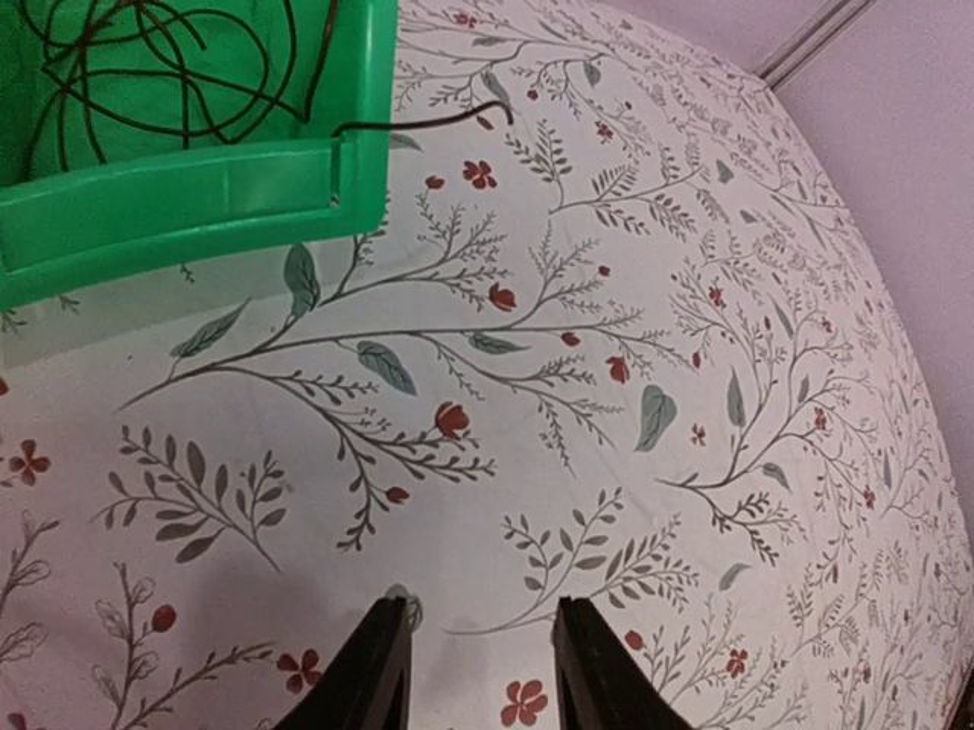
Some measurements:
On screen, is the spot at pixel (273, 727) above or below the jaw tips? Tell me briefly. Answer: The spot at pixel (273, 727) appears below the jaw tips in the photo.
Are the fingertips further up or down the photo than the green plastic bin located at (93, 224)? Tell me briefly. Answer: The fingertips are further down in the photo.
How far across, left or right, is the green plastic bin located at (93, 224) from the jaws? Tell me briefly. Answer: For the green plastic bin: 9.3 centimeters left.
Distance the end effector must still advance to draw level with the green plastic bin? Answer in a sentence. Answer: It's 3.8 centimeters.
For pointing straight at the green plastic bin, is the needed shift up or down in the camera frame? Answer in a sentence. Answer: Shift up.
